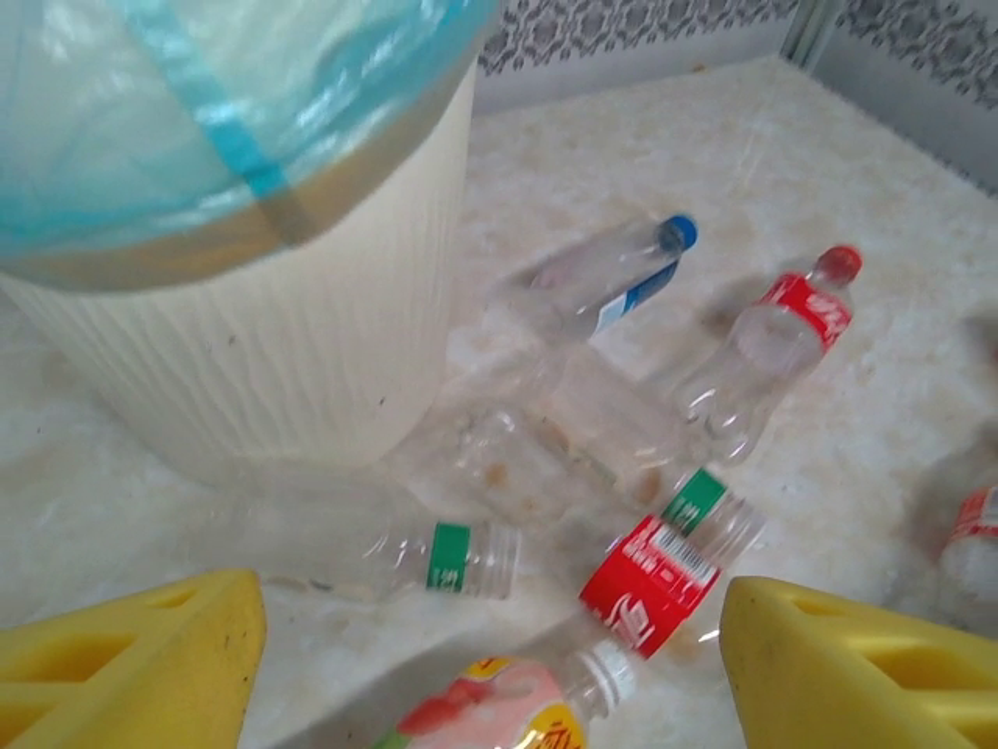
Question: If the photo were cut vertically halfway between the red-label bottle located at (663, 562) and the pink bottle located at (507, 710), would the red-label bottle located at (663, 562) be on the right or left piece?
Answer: Right.

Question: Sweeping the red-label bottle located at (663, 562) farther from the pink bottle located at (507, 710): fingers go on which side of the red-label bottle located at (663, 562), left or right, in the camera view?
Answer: Left.

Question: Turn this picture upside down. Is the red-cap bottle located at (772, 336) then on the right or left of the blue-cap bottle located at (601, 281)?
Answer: Left.

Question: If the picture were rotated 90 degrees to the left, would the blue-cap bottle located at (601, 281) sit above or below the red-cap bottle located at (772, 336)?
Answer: Below.

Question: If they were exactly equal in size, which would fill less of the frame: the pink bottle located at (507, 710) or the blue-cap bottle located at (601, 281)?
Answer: The blue-cap bottle.

